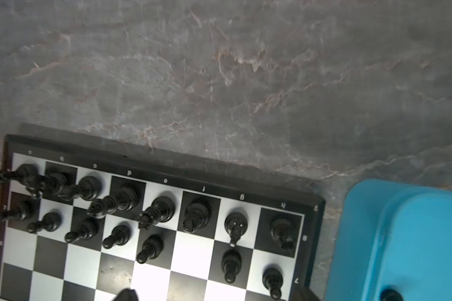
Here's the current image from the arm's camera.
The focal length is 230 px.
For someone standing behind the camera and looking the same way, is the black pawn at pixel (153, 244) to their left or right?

left

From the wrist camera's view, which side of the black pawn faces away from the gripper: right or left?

left

